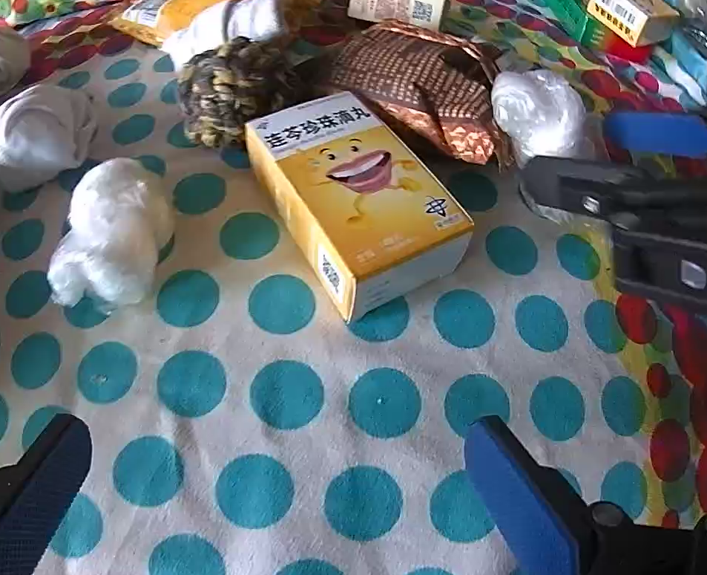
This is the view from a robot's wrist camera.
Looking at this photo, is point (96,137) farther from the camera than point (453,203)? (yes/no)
yes
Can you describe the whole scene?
A pale cloth with teal polka dots and a colourful dotted border covers the surface, and a yellow box with Chinese writing and a grinning cartoon face lies on it. Around and behind the box are white and clear plastic-like bundles, a knobbly brown and dark bundle, a shiny brown packet and other packages. Black and blue gripper parts reach in from the lower corners and the right side.
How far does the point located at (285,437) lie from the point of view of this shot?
13.6 cm
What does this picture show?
A yellow box with a smiling cartoon face sits among wrapped bundles and packets on a polka-dot cloth, with black and blue gripper fingers at the edges.
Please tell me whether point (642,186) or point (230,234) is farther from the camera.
point (230,234)
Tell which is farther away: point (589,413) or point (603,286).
point (603,286)
